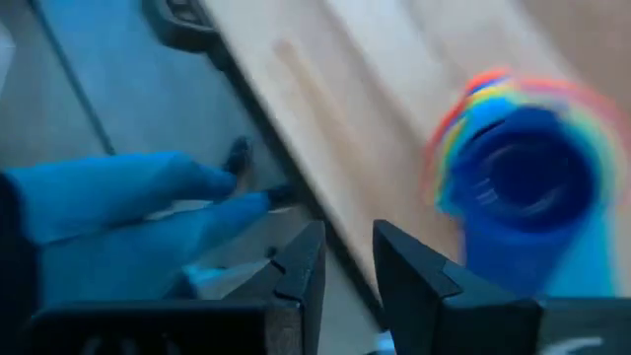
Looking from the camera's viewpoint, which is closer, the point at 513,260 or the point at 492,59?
the point at 513,260

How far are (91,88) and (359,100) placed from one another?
1.627 m

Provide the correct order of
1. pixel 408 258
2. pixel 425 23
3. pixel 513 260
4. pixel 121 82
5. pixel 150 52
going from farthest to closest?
1. pixel 121 82
2. pixel 150 52
3. pixel 425 23
4. pixel 513 260
5. pixel 408 258

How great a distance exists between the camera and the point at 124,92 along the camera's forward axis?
4.315 ft

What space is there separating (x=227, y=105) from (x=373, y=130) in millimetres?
934

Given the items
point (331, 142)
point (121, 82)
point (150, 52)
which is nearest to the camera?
point (331, 142)

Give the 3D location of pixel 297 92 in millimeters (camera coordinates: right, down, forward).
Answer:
(-21, -73, 269)

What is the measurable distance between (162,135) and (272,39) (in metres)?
1.124

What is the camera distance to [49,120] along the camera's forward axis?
1.615 metres

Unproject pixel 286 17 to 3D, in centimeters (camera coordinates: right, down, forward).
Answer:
(-2.9, -13.4, 26.4)

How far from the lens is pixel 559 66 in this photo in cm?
18.5

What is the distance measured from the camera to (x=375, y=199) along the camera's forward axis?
0.822 feet

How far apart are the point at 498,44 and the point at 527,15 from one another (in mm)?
21

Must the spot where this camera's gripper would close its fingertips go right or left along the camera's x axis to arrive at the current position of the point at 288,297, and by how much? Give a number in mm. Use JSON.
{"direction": "left", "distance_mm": 17}

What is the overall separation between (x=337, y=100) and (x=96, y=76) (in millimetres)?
1574

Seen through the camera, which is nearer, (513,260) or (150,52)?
(513,260)

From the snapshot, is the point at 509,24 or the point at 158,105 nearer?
the point at 509,24

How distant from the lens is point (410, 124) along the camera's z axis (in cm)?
23.0

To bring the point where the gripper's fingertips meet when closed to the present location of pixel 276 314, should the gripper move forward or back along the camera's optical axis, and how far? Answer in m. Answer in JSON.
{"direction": "back", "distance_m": 0.070}

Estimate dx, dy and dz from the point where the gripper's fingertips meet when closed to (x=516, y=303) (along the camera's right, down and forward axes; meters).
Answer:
(0.014, -0.003, -0.069)

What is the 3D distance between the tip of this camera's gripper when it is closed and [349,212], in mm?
154

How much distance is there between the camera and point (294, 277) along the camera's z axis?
6.6 centimetres

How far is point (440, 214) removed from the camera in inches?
9.01

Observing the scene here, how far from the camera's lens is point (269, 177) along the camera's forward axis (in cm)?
105.8

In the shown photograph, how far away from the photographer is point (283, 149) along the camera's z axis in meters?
0.284

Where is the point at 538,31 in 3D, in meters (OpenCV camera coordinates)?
(0.128, -0.087, 0.187)

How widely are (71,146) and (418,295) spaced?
1.962 metres
